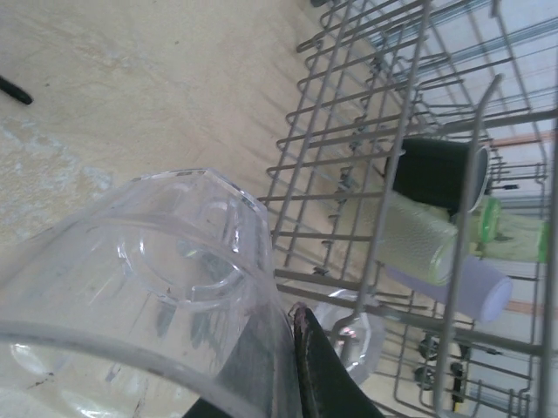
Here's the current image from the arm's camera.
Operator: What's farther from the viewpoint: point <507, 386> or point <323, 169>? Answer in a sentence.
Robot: Of the two, point <507, 386> and point <323, 169>, the farther is point <507, 386>.
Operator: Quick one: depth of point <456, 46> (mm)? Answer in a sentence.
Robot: The camera sees point <456, 46> at a depth of 510 mm.
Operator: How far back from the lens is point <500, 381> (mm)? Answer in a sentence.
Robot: Point <500, 381> has a depth from the camera of 788 mm.
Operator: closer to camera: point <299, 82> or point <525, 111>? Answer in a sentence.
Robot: Between point <525, 111> and point <299, 82>, the nearer to the camera turns out to be point <299, 82>.
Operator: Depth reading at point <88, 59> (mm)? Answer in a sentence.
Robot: In this image, the depth of point <88, 59> is roughly 236 mm.
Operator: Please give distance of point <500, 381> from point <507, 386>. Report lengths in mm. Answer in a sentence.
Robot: As the crow flies, point <500, 381> to point <507, 386> is 15 mm.
